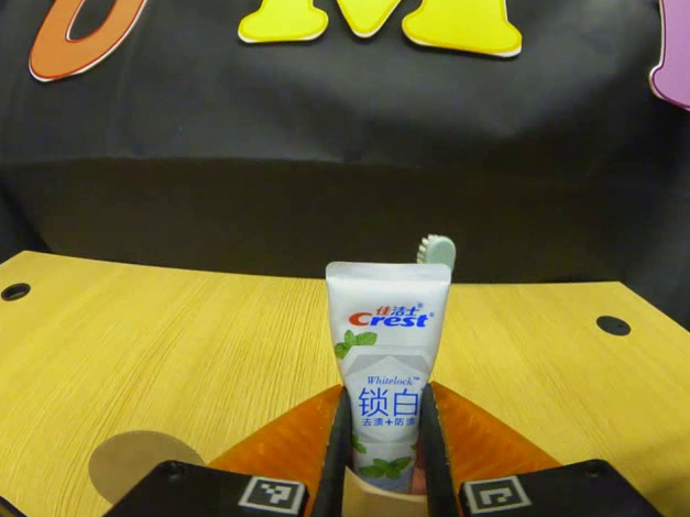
> Find the wooden desktop and give the pixel.
133,350
> At which pixel can you see the round brown coaster, and how far away, in cm?
143,460, 17.1cm
> How far does the camera sit from pixel 186,228 (cm)? Leave out the unit.
42.1
> Depth of pixel 575,245 minus depth of pixel 511,18 (cm)? Leave out the unit.
10.6
